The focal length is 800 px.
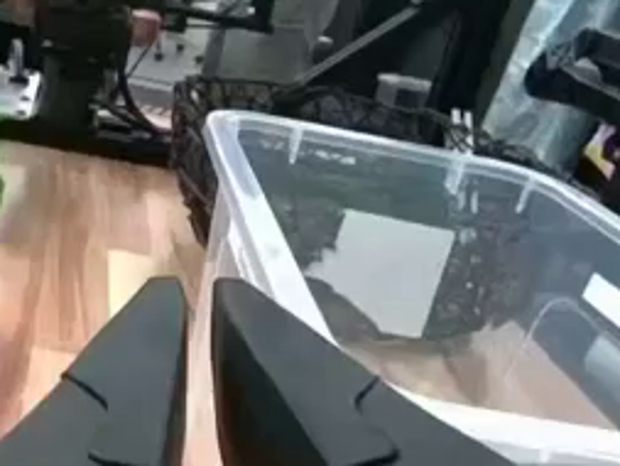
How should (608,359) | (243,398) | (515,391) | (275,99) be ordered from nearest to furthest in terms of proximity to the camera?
(243,398), (608,359), (515,391), (275,99)

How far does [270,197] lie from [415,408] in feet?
1.114

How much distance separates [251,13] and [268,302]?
1.847 meters

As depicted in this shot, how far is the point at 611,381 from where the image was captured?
0.366 meters

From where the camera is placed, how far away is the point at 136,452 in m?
0.061

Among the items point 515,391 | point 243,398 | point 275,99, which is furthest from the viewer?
point 275,99

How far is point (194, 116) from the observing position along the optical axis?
608 millimetres

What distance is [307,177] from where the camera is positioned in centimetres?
41.5

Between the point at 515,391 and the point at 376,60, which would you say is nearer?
the point at 515,391

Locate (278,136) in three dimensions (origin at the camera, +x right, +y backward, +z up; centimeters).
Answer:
(-1.7, -40.3, 4.9)

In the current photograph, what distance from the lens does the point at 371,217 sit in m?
0.431

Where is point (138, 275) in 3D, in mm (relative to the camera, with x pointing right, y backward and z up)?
(-117, -532, -29)

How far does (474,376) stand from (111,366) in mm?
409

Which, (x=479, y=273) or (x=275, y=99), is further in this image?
(x=275, y=99)

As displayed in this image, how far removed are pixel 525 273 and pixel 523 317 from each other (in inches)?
0.88

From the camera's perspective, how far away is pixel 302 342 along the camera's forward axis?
0.086 metres

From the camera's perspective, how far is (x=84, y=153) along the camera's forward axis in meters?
0.728

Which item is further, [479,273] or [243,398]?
[479,273]

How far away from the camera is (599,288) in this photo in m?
0.382

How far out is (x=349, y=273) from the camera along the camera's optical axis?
1.444 ft

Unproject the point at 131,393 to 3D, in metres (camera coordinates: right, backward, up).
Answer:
(-0.016, -0.070, -0.014)

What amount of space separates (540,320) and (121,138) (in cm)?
44.6

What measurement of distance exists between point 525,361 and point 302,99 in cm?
34.8
